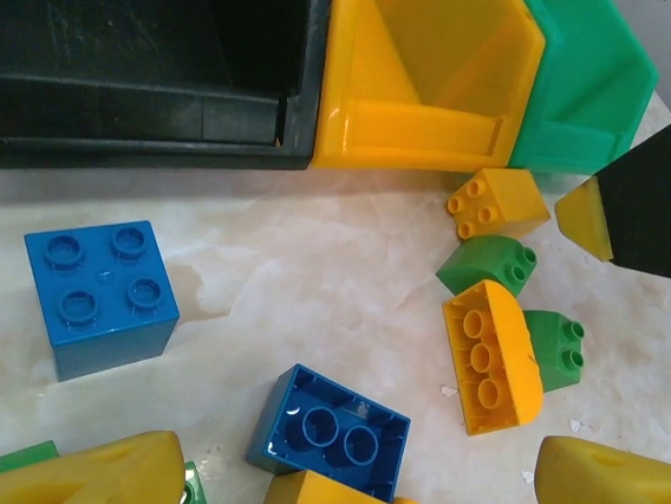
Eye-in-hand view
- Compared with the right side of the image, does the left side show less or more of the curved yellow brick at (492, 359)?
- less
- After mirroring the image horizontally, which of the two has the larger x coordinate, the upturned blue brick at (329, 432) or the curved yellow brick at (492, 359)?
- the upturned blue brick
